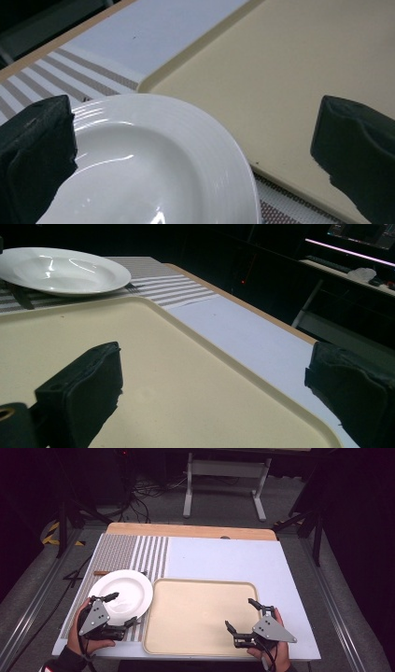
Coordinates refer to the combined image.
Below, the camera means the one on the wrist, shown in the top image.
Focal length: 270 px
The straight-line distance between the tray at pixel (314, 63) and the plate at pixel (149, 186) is 191 millimeters.
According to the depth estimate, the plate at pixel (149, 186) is 188 millimeters from the camera.
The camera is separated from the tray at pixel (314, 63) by 263 millimeters.
